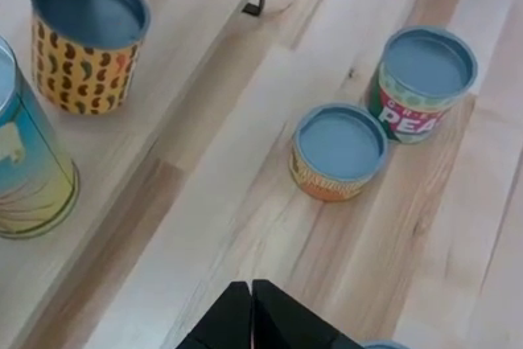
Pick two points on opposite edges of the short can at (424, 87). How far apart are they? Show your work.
True size ≈ 6.0 cm
Opposite edges: (383, 54), (449, 108)
Size in pixels = √((449 - 383)² + (108 - 54)²) = 85 px
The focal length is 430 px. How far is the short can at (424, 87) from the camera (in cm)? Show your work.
Distance = focal length × true size / size in pixels = 430 × 6.0 / 85 = 30.4 cm
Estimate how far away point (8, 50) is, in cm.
18.7
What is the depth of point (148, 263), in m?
0.302
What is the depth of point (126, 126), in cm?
28.9
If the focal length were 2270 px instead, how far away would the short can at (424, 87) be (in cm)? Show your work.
Distance = focal length × true size / size in pixels = 2270 × 6.0 / 85 = 160.2 cm
